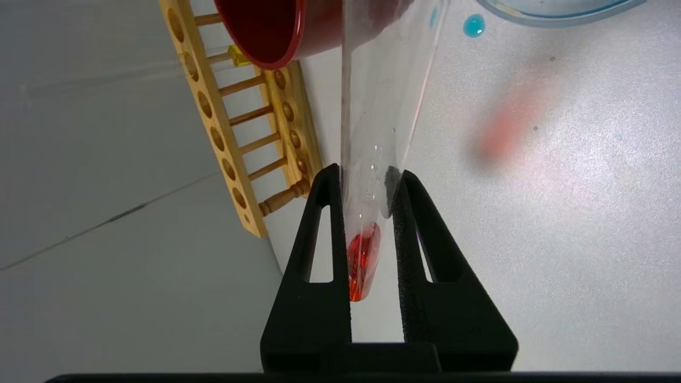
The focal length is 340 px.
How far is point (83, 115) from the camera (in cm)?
40.2
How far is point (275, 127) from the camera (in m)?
0.364
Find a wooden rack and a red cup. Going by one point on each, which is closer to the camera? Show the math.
Wooden rack: at (284, 109), depth ≈ 33.8 cm
Red cup: at (282, 30), depth ≈ 18.7 cm
Depths: 18.7 < 33.8
Answer: red cup
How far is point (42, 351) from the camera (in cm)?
43.9
